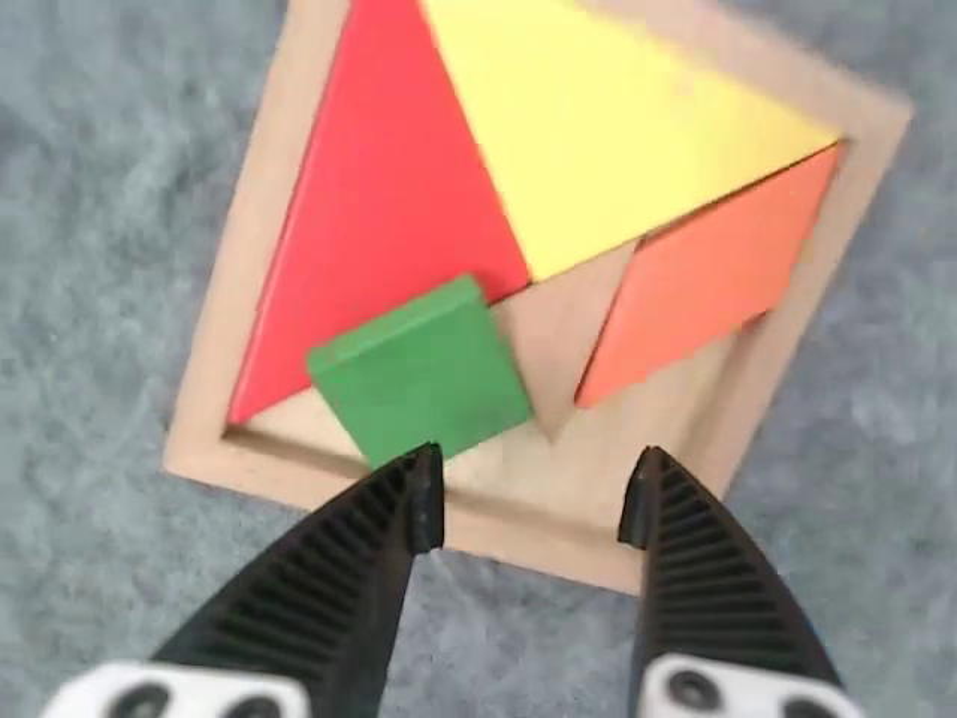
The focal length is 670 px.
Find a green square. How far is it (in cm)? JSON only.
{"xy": [419, 373], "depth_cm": 13.3}
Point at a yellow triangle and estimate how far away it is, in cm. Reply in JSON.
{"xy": [598, 120], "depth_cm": 13.1}
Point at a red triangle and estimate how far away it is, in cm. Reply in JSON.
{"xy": [383, 195], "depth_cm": 12.8}
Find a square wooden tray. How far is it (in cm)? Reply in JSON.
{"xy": [247, 308], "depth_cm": 13.4}
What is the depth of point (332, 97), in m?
0.122
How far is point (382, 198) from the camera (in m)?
0.129
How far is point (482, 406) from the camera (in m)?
0.139
